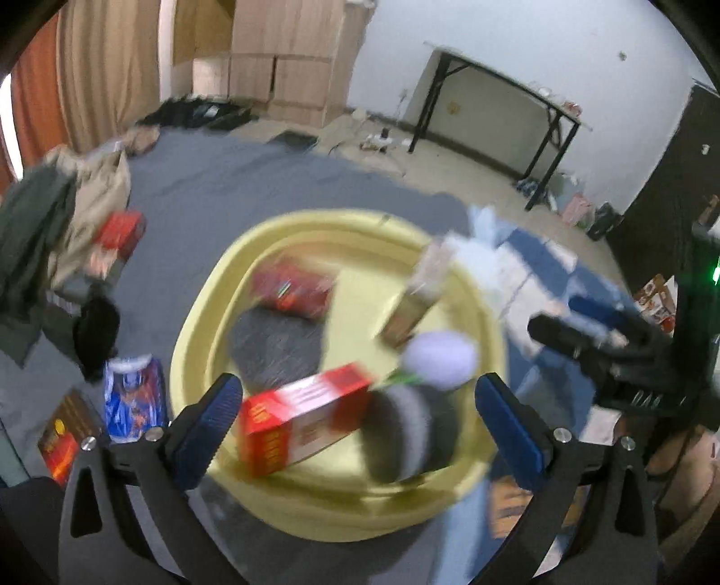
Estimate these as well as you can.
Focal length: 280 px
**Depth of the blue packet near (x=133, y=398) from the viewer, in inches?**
About 5.9in.

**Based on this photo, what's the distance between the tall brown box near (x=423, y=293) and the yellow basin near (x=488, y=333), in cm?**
Straight line: 10.1cm.

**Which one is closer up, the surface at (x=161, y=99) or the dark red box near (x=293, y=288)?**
The dark red box near (x=293, y=288).

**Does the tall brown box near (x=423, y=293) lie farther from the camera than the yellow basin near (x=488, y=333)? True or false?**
False.

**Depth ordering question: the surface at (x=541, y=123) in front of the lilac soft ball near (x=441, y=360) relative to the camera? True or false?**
False.

